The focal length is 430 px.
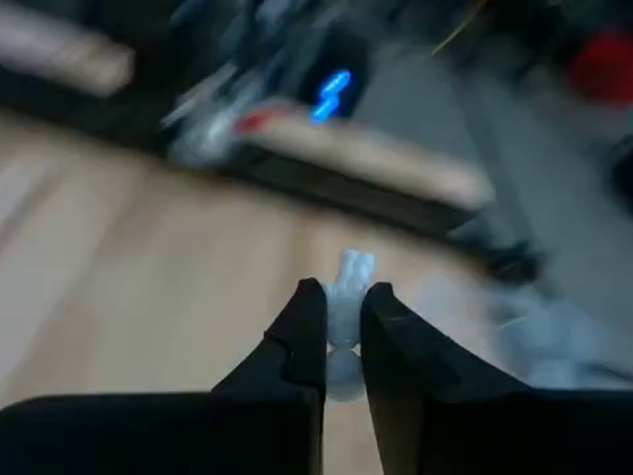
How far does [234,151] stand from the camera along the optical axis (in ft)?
1.399

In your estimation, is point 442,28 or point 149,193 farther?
point 442,28

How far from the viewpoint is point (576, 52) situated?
4347 millimetres

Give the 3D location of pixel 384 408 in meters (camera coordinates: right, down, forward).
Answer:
(0.013, 0.034, 0.085)

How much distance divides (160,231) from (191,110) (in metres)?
0.118

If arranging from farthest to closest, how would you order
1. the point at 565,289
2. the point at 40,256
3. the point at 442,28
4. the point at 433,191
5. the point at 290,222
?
the point at 442,28 → the point at 565,289 → the point at 433,191 → the point at 290,222 → the point at 40,256

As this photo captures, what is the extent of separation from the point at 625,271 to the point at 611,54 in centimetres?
299.2

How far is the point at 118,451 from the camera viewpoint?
3.5cm

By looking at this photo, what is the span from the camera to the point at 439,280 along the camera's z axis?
422 mm

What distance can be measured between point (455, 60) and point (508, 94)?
57.0cm

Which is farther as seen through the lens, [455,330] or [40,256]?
[455,330]

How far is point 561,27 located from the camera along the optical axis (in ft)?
14.065

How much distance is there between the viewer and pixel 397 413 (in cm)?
7.8

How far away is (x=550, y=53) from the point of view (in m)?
4.437

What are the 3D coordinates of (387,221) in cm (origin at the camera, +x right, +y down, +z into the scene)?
(7.3, -1.7, 44.6)

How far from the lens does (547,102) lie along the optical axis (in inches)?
163.30

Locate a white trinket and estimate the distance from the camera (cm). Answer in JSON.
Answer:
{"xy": [350, 297], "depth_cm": 10.1}

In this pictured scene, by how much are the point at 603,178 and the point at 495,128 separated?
3.052ft
